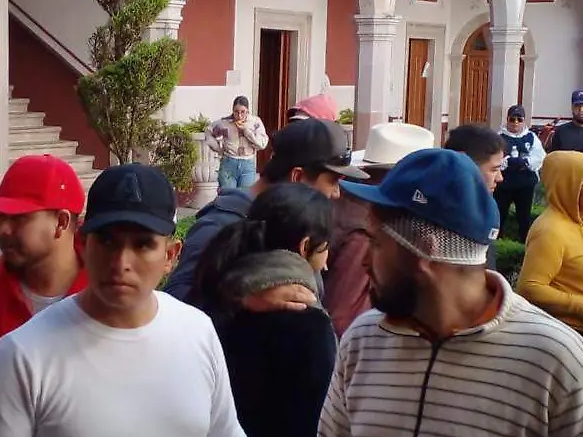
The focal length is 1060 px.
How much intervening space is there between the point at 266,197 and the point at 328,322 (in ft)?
1.46

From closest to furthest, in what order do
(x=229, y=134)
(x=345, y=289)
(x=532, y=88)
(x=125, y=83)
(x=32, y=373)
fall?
1. (x=32, y=373)
2. (x=345, y=289)
3. (x=125, y=83)
4. (x=229, y=134)
5. (x=532, y=88)

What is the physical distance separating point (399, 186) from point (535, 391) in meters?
0.48

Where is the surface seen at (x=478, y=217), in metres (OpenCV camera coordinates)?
(0.38, 0.00, 2.19)

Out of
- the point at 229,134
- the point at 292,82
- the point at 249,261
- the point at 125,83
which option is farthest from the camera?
the point at 292,82

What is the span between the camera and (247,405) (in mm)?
2811

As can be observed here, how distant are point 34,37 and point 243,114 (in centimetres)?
428

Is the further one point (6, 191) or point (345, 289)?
point (345, 289)

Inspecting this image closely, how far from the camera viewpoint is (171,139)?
26.9ft

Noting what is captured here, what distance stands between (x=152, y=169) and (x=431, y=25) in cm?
1905

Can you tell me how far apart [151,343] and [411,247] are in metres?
0.59

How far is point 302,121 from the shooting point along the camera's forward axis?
4111 millimetres

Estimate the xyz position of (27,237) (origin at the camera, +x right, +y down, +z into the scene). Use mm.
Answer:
(-717, 52, 2829)

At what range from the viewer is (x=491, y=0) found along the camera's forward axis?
1723 centimetres

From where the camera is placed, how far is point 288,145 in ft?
13.1

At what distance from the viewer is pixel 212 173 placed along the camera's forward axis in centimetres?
1271

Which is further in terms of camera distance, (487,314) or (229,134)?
(229,134)

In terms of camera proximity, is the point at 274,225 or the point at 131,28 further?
the point at 131,28

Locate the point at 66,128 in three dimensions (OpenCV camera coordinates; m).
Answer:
(-2.95, -1.18, 13.68)

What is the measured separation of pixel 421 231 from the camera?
2189mm

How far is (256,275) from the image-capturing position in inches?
110

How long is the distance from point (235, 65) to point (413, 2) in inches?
227

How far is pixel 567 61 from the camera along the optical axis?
22.1 m
